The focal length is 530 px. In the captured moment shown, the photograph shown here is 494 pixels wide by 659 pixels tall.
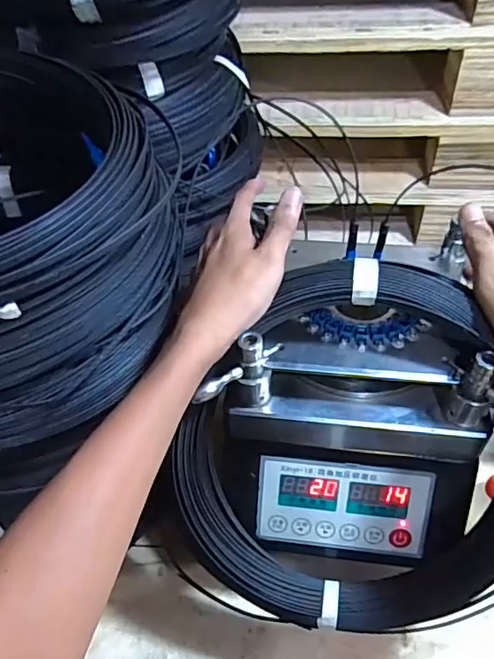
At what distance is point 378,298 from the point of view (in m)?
0.41

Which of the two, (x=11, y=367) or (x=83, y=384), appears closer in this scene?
(x=11, y=367)

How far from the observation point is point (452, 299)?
1.336ft

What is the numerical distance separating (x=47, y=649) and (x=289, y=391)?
0.28 metres

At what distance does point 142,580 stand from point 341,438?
0.29 m

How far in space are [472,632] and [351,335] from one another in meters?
0.35

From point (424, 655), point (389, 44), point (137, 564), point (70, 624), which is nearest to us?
point (70, 624)

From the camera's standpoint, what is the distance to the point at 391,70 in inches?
36.70

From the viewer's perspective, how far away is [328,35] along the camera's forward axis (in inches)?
32.21

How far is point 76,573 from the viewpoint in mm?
273

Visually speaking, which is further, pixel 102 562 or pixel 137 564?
pixel 137 564

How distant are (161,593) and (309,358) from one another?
0.33 meters

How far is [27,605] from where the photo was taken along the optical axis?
251 millimetres

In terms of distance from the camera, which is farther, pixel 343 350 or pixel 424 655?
pixel 424 655

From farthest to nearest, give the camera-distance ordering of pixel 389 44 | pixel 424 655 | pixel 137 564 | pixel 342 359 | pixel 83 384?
pixel 389 44, pixel 137 564, pixel 424 655, pixel 342 359, pixel 83 384

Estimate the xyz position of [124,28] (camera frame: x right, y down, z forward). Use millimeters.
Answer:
(-115, -273, 539)

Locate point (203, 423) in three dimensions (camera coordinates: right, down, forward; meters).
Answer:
(-0.037, 0.084, 0.444)

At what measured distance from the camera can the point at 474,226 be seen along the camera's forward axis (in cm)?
42.0

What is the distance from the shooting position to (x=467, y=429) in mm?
427

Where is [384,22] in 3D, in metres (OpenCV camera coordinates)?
(0.188, -0.412, 0.807)

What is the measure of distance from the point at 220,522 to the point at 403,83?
31.40 inches

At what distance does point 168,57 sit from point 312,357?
359 mm

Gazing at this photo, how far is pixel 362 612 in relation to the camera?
0.43 meters
